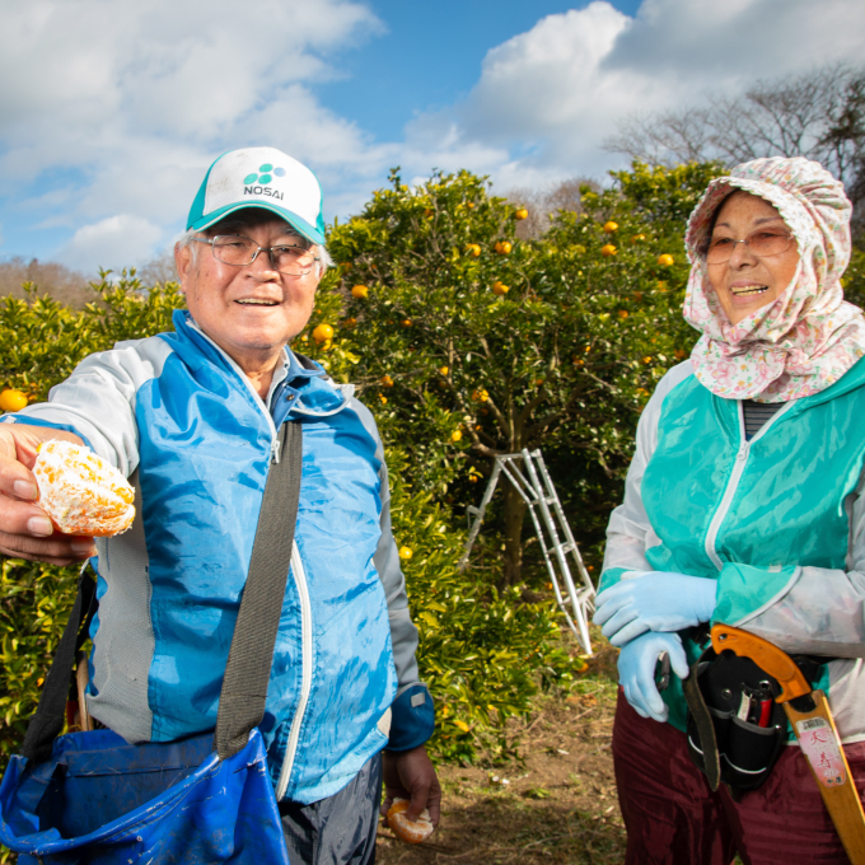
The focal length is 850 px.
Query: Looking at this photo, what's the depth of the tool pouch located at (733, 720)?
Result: 45.3 inches.
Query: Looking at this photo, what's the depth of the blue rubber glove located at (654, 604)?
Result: 48.7 inches.
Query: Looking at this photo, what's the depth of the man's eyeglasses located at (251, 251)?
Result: 49.7 inches.
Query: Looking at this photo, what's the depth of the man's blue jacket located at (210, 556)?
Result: 42.5 inches.
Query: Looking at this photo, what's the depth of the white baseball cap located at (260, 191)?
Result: 48.7 inches.
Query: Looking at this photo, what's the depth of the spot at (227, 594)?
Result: 42.5 inches.
